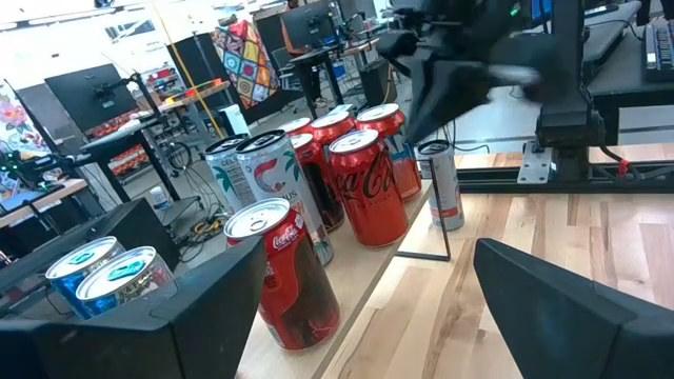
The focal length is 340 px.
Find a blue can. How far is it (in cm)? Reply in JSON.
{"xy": [134, 274], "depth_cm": 22.2}
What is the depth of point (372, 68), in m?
4.274
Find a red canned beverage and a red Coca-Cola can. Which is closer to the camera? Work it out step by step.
Red canned beverage: pixel (298, 308), depth ≈ 27.0 cm
Red Coca-Cola can: pixel (359, 152), depth ≈ 34.7 cm
Compare the depths: 27.0 < 34.7
Closer to the camera: red canned beverage
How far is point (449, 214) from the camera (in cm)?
59.0
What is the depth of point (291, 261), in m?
0.256
